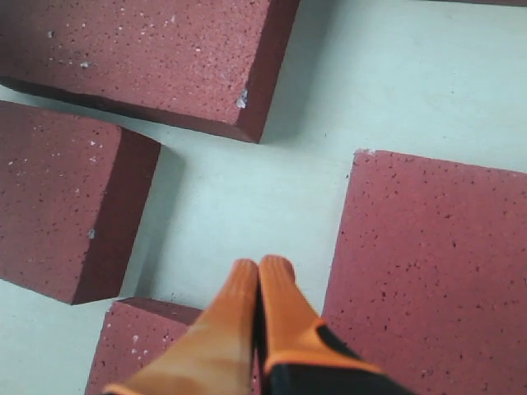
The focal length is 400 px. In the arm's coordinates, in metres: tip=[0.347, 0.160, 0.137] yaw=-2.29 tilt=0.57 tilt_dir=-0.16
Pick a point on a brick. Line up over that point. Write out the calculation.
Brick: pixel (76, 174)
Spot straight below the gripper: (333, 256)
Offset right in the image: about -0.165 m
Offset up in the image: about 0.052 m
Image right, in the arm's axes = (cos(yaw), sin(yaw)) = (cos(-2.29), sin(-2.29)) = (-0.659, -0.752)
Image up, in the arm's axes = (-sin(yaw), cos(yaw)) = (0.752, -0.659)
Move = offset right * image right + offset up * image up = -0.165 * (-0.659, -0.752) + 0.052 * (0.752, -0.659) = (0.148, 0.090) m
Goal = tip + move = (0.347, 0.160) + (0.148, 0.090) = (0.495, 0.250) m
Distance to move = sqrt(0.148^2 + 0.090^2) = 0.173 m
Lined up before moving (within 0.02 m)? 0.173 >= 0.02, so no
